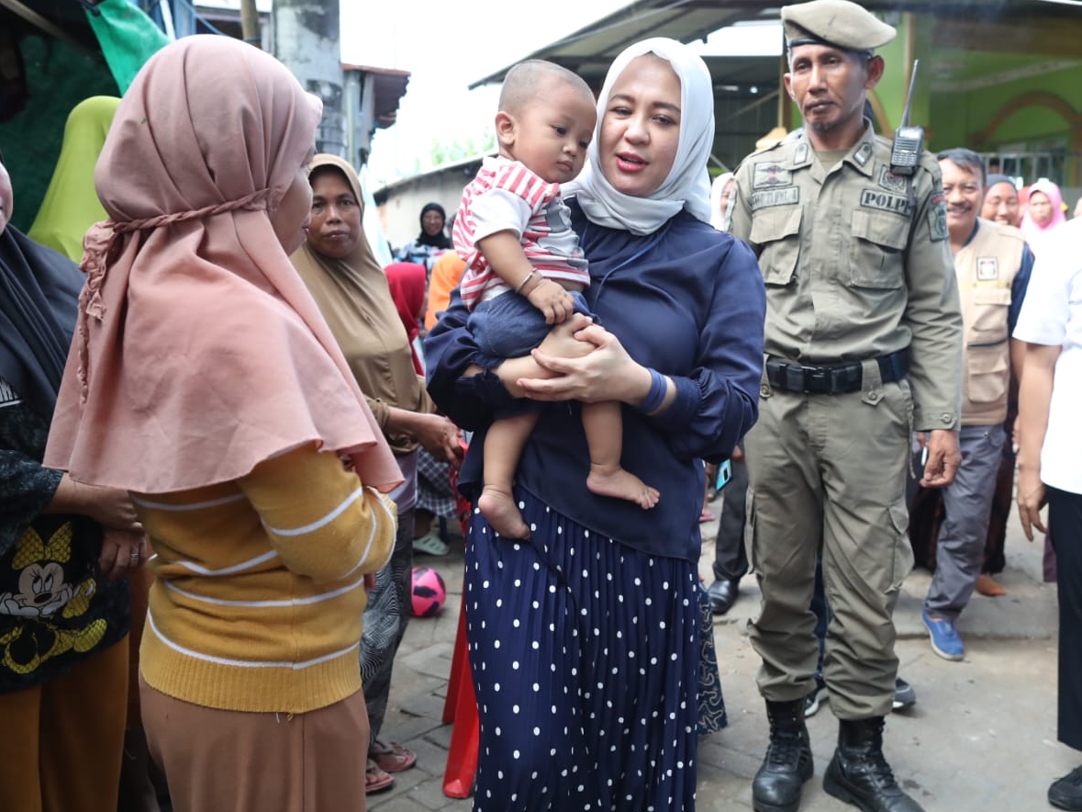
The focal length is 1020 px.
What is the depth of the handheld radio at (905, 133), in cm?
306.2
